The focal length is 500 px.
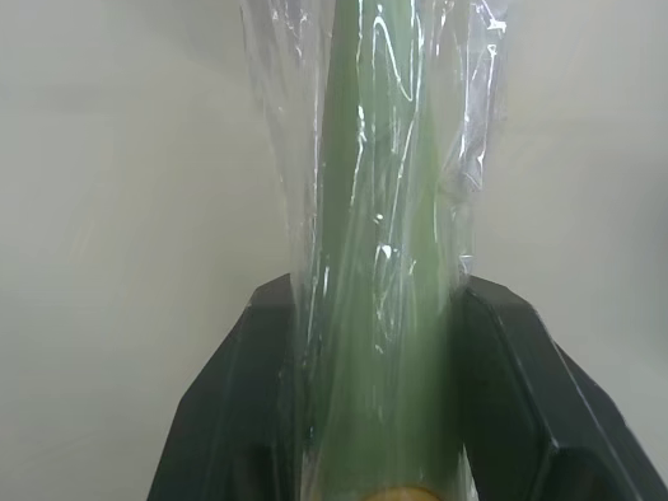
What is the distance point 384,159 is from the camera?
80 mm

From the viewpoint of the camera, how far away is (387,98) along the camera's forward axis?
0.266 ft

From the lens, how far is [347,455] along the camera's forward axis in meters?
0.077

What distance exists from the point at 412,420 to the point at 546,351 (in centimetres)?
2.3

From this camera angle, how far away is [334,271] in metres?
0.080

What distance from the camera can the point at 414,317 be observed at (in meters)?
0.079

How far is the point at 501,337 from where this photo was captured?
0.067 meters

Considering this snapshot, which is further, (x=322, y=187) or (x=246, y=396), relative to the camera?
(x=322, y=187)

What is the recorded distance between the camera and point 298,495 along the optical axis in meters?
0.071

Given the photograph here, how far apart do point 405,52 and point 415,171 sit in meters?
0.020

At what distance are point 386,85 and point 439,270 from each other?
31 mm

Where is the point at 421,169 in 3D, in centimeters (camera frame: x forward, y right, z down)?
(8.2, 1.4, -1.3)

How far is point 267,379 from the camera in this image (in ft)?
0.209

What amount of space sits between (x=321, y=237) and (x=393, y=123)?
0.071 feet

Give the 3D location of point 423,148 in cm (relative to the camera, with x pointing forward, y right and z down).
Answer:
(8.2, 1.5, -1.7)

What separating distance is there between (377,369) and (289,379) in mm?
18

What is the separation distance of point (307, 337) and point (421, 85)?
0.045 m

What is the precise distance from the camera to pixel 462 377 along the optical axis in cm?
7.8

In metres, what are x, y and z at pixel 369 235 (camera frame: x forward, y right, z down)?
(0.079, 0.006, -0.002)
